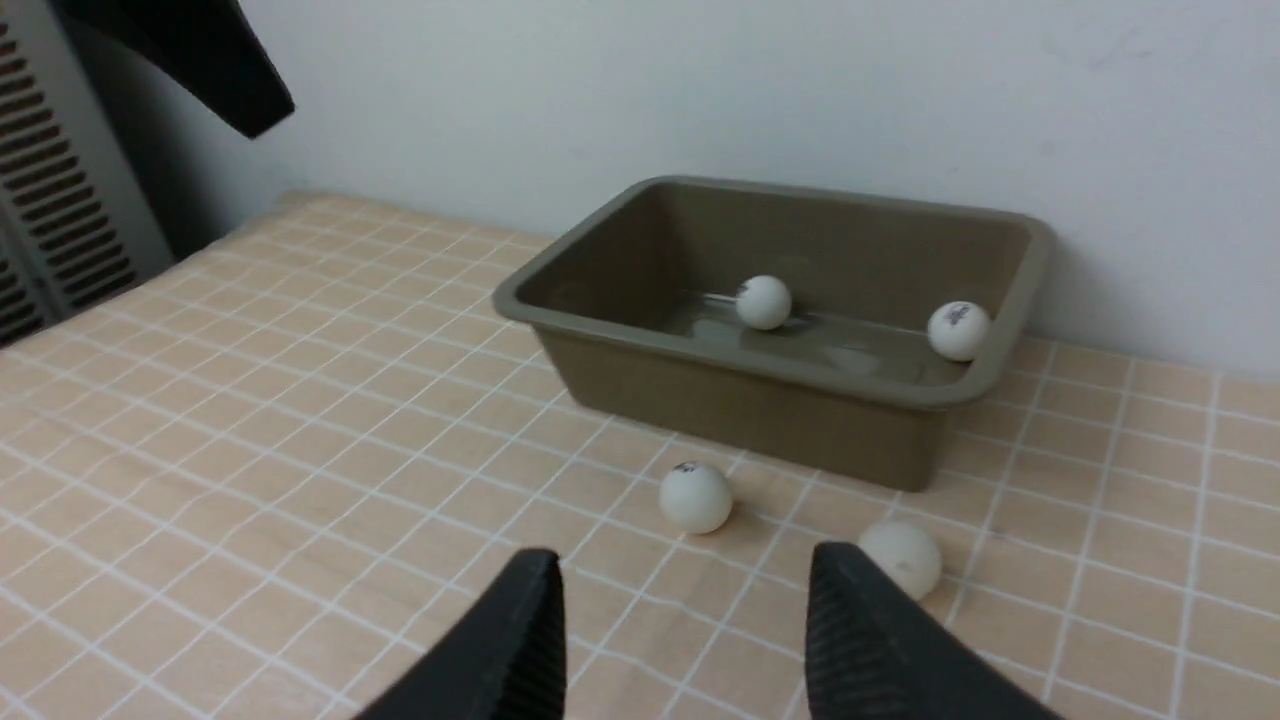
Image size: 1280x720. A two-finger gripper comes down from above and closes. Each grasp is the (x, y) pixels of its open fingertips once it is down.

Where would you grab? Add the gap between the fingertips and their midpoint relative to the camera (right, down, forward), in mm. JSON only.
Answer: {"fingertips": [[716, 316], [816, 328]], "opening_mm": 75, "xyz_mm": [76, -39, 659]}

